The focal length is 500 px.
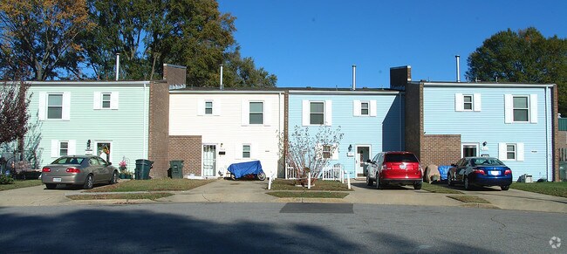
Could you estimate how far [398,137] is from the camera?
29641mm

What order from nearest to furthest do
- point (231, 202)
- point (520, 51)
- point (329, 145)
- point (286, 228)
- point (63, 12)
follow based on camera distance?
point (286, 228)
point (231, 202)
point (329, 145)
point (63, 12)
point (520, 51)

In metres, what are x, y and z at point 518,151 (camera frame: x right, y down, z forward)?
(13.26, 1.38, 28.03)

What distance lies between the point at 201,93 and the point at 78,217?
17.6 m

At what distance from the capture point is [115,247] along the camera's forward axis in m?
8.69

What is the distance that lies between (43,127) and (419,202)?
21764mm

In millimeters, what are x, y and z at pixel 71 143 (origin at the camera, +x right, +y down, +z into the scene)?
(-12130, 947, 28375)

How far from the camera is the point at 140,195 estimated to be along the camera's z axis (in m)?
17.9

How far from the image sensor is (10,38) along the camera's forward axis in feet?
137

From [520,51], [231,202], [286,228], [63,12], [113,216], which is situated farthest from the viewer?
[520,51]

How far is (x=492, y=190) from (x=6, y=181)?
70.6ft

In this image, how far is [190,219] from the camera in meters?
12.2

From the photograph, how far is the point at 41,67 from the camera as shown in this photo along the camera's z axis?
43.9m

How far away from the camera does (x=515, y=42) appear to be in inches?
2272

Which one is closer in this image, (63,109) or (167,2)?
(63,109)

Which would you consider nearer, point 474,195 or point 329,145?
point 474,195

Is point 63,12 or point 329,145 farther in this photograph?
point 63,12

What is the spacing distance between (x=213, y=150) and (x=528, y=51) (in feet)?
142

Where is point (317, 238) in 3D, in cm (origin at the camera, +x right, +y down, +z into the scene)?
(64, 212, 944)

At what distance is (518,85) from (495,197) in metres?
13.2

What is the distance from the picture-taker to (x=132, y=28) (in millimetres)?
45750

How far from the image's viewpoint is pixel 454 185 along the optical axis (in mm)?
23828

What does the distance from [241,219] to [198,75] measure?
3369 centimetres
